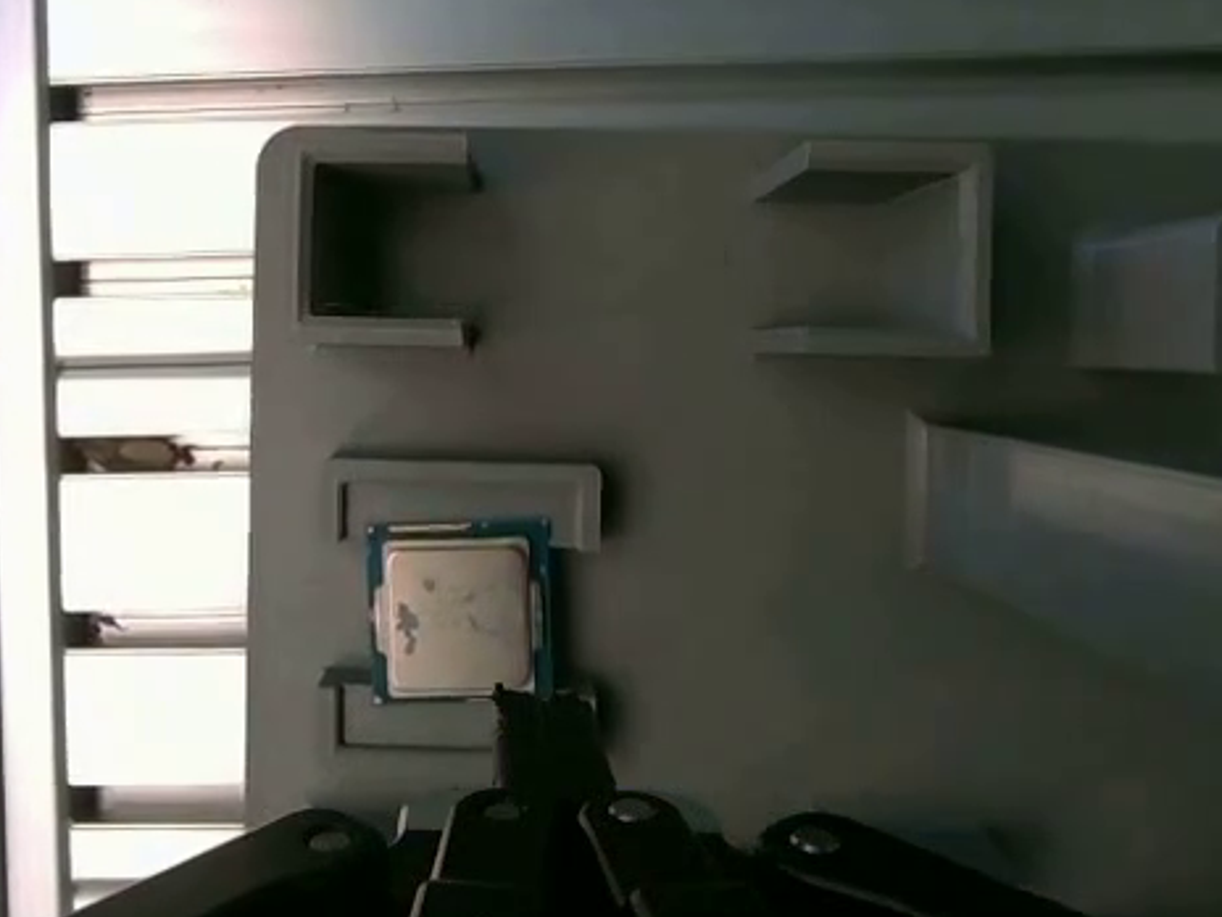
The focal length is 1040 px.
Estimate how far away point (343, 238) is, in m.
0.215
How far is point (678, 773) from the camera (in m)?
0.223
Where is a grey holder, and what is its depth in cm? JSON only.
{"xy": [883, 235], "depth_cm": 21.9}
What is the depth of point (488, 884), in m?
0.093
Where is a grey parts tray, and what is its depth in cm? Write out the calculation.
Pixel: (778, 670)
Edge pixels: (747, 831), (767, 138)
Apparent size = √((767 - 747)² + (831 - 138)²) = 693 px
True size ≈ 14.9 cm
Distance = focal length × true size / apparent size = 1040 × 14.9 / 693 = 22.4 cm
